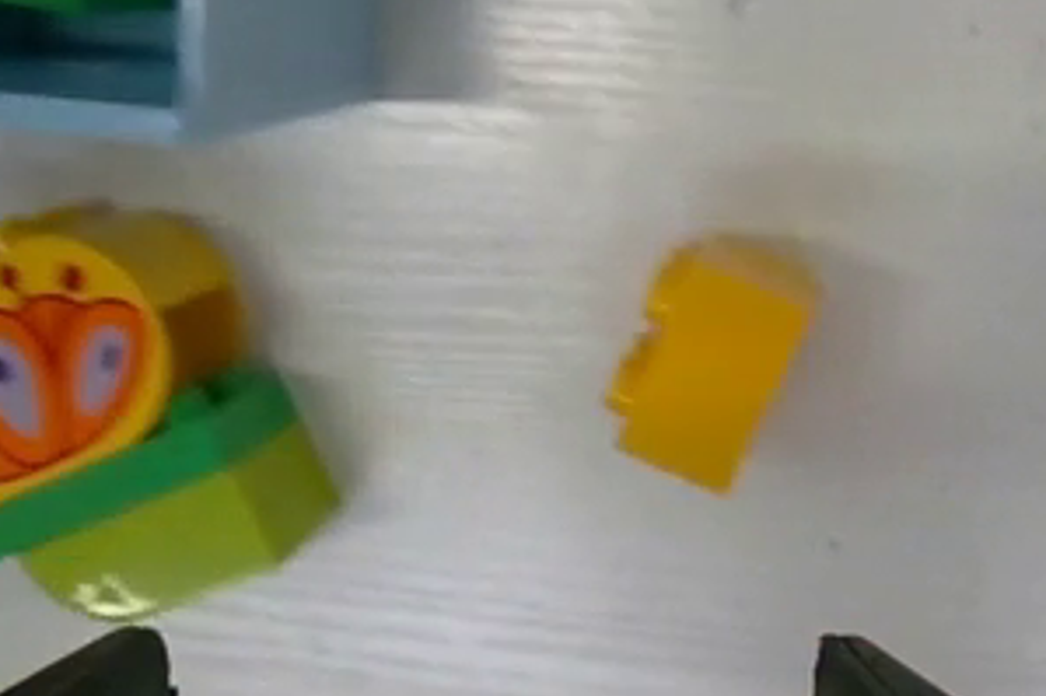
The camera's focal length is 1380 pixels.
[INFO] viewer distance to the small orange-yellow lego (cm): 20.5
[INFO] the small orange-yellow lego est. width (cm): 2.3
